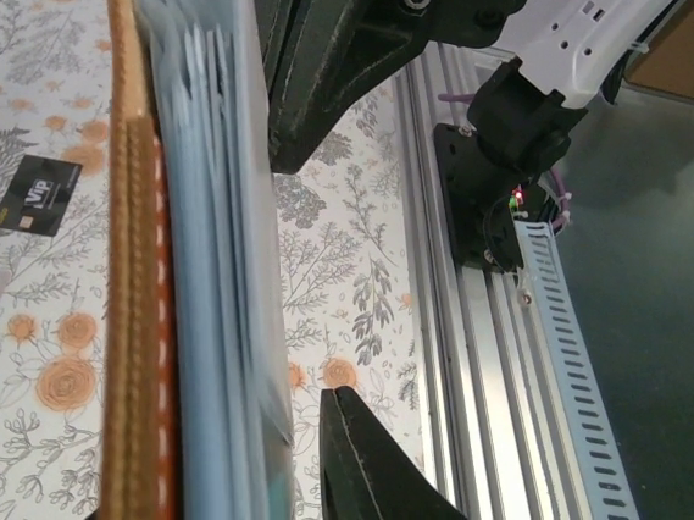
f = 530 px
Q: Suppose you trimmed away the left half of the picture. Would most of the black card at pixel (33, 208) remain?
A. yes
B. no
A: B
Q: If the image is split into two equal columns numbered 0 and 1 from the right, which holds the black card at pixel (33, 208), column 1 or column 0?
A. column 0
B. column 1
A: B
